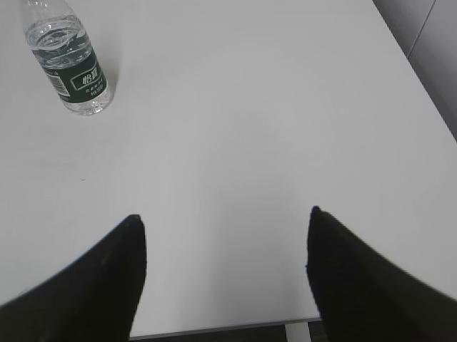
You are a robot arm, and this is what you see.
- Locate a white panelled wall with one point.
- not found
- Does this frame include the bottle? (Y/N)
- Y
